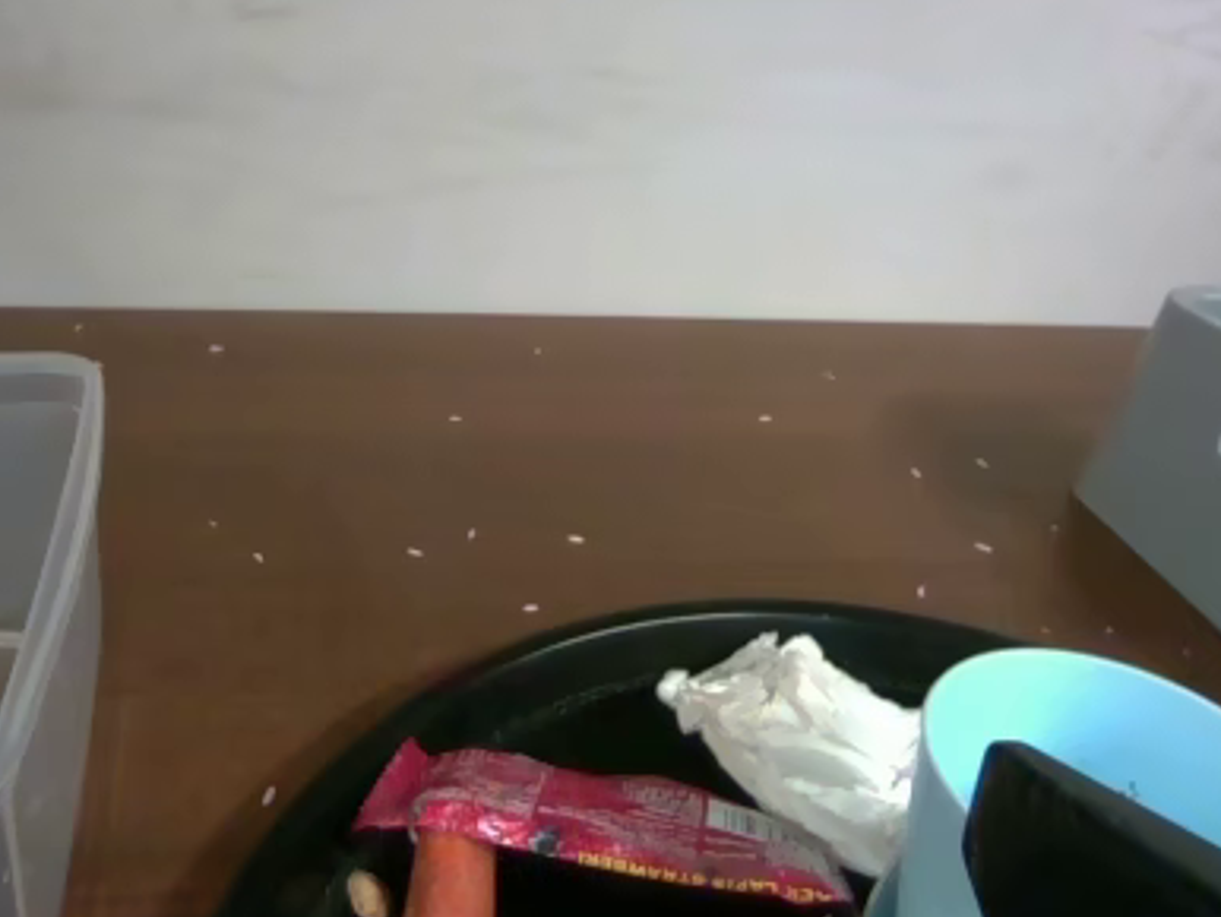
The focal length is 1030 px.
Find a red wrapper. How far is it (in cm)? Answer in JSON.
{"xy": [608, 814], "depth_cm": 26.7}
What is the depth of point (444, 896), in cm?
25.0
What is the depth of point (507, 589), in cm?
40.0
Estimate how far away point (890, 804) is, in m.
0.297
